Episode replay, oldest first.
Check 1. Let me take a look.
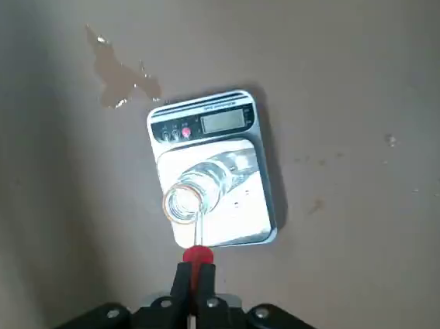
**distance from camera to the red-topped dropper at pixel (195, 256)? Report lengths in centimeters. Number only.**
15.9

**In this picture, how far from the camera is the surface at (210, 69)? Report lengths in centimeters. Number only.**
39.2

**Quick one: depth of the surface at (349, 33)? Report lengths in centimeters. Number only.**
34.8

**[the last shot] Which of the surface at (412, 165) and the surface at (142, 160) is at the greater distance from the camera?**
surface at (142, 160)

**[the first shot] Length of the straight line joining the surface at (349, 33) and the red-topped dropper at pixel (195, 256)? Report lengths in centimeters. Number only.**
31.8

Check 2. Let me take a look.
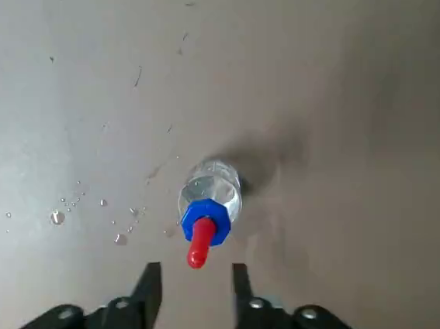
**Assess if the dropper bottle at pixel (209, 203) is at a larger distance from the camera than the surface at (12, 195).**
no

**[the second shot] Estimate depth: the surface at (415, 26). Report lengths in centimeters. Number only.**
28.4

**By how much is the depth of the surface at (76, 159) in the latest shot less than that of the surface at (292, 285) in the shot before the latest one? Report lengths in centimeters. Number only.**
11.7

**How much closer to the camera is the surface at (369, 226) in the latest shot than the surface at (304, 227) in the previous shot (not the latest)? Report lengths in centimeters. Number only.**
7.8

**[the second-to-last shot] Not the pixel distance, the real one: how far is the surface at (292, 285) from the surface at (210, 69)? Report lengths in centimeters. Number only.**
32.4

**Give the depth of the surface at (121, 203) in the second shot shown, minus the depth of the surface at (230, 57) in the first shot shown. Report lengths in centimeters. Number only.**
-5.7

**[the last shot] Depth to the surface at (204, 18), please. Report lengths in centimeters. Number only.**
28.3

